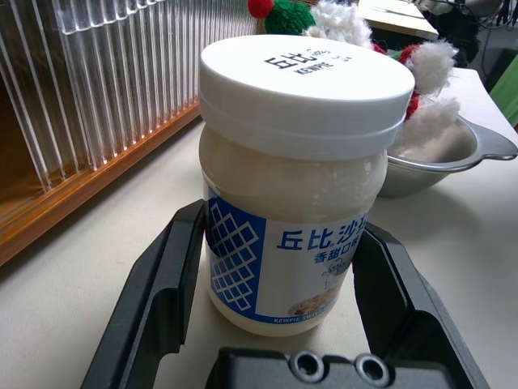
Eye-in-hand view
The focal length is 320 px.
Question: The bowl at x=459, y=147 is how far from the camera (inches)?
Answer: 8.0

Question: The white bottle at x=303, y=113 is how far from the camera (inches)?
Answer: 2.5

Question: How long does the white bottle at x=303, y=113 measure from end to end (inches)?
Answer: 3.9

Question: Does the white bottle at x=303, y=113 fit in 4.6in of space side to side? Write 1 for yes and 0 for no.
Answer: 1

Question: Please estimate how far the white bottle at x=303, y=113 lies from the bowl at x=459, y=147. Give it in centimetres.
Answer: 18.6

